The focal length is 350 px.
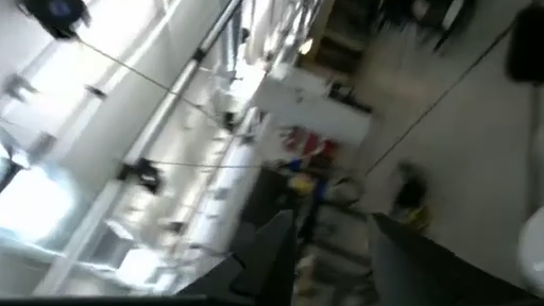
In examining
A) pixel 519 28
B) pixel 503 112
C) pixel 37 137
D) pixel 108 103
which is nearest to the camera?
pixel 519 28

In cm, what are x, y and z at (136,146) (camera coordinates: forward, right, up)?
(364.8, -137.7, 6.6)

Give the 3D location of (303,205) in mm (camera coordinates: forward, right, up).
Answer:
(3210, 299, -495)

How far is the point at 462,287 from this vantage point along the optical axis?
2.28 inches

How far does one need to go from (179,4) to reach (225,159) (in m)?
2.191

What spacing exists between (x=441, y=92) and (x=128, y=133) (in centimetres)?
329.9

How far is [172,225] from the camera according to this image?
4260mm

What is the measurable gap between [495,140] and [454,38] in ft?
6.424

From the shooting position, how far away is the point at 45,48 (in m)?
2.583

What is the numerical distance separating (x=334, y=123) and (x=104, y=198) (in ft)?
12.663

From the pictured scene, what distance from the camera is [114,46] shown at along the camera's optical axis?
323.6 cm

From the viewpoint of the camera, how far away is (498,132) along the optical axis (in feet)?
7.320

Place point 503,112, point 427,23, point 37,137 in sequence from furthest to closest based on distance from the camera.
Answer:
point 427,23 → point 37,137 → point 503,112

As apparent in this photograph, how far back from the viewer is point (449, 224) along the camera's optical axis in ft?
7.804

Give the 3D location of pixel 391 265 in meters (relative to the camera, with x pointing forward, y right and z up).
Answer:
(0.082, 0.030, -0.028)

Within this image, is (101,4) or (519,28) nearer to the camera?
(519,28)

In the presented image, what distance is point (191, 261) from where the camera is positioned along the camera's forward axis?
4049mm

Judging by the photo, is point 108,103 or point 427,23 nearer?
point 108,103

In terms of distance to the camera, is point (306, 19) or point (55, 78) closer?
point (55, 78)

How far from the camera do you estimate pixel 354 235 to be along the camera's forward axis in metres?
4.240

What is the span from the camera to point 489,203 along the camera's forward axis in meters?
2.036

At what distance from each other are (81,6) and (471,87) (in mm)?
3091

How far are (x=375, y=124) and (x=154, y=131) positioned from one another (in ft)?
11.392
